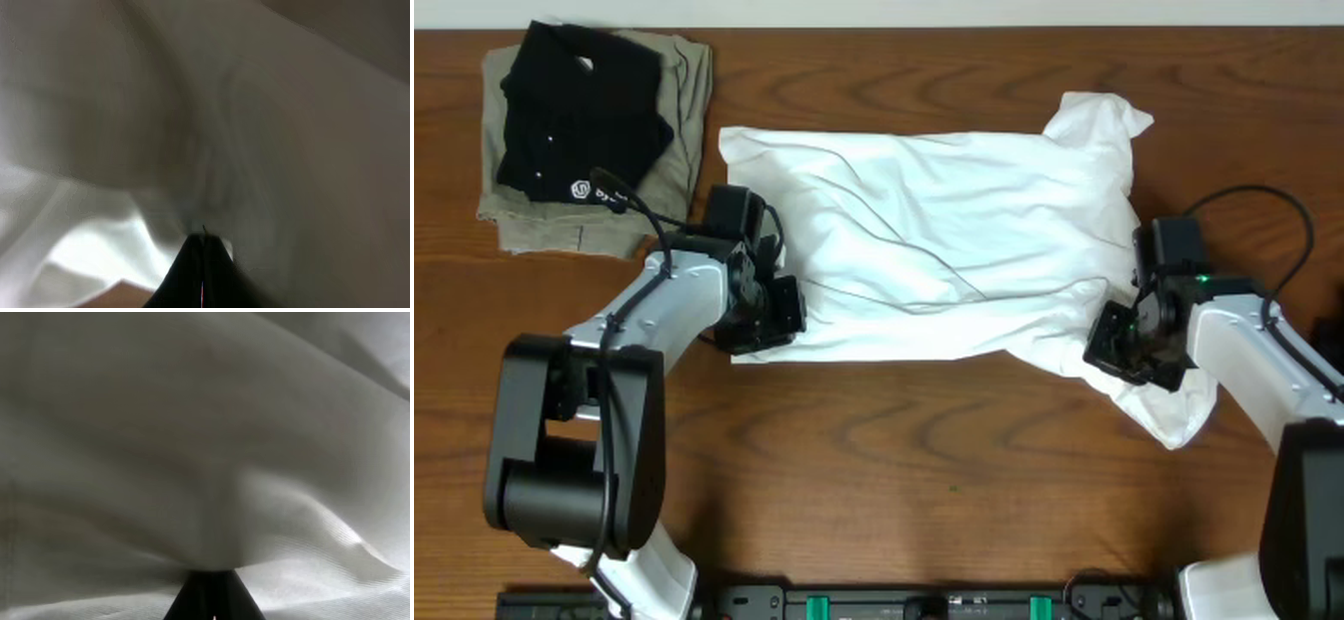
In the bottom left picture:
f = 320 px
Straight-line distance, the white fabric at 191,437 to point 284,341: 3.1 cm.
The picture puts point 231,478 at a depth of 8.4 cm.
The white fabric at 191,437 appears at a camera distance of 8.0 cm.
